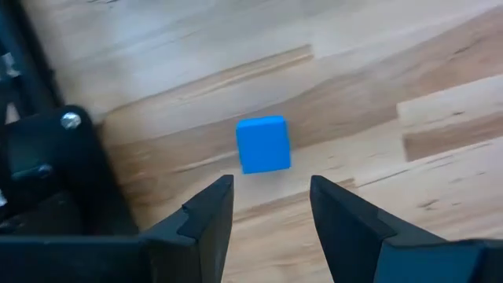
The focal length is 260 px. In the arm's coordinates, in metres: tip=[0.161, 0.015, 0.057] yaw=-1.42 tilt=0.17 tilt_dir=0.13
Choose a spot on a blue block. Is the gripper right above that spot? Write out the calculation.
Blue block: pixel (261, 132)
Where the gripper would land: (270, 162)
Gap right in the picture ≈ -0.005 m
Gap up in the picture ≈ 0.018 m
Picture right, in the arm's axes = (cos(yaw), sin(yaw)) = (cos(-1.42), sin(-1.42)) = (0.150, -0.989)
Picture up, in the arm's axes = (-sin(yaw), cos(yaw)) = (0.989, 0.150)
Move = gap right × picture right + gap up × picture up = -0.005 × (0.150, -0.989) + 0.018 × (0.989, 0.150) = (0.017, 0.008) m
New position = tip + move = (0.161, 0.015) + (0.017, 0.008) = (0.178, 0.023) m
Length of the move = √(0.017² + 0.008²) = 0.019 m
Lined up (within 0.02 m)? 0.019 < 0.02, so yes
